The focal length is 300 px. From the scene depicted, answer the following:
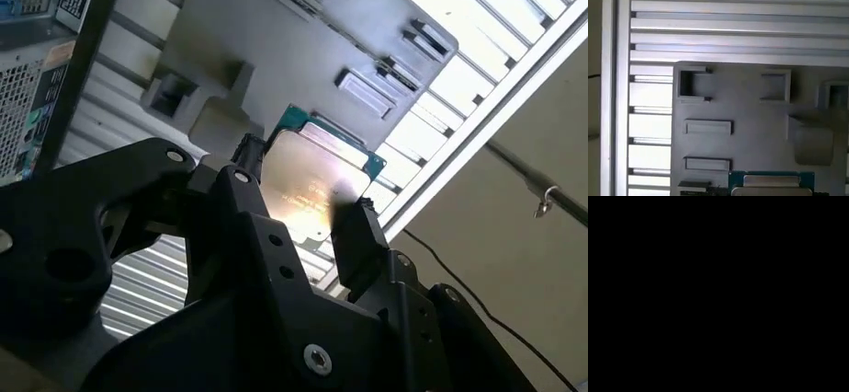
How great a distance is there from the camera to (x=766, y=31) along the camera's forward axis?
14.27 inches

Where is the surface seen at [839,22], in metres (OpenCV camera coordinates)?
(0.148, -0.092, 0.350)

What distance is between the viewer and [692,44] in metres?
0.374

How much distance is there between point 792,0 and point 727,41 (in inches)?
3.67

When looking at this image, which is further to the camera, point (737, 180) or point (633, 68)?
point (633, 68)

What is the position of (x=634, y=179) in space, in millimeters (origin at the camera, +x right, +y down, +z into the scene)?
(-108, 105, 386)

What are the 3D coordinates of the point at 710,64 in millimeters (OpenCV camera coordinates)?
(-9, -41, 367)

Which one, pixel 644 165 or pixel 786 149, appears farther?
pixel 644 165

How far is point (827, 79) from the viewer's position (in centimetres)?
34.8

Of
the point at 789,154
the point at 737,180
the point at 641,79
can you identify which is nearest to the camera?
the point at 737,180

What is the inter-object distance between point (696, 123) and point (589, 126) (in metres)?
1.031

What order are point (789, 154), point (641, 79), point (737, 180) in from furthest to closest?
point (641, 79)
point (789, 154)
point (737, 180)

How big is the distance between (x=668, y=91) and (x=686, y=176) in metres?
0.109

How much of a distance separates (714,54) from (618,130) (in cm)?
15.6

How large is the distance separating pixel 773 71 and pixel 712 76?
0.081 meters

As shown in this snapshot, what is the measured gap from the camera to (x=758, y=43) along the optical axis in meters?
0.364

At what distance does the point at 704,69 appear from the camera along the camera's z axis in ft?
1.078

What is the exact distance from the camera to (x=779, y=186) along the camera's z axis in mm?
152

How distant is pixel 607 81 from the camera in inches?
15.23

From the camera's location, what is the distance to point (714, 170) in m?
0.361

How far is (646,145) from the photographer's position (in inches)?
15.09

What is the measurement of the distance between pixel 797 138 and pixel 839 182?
173 millimetres

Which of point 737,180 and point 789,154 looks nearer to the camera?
point 737,180
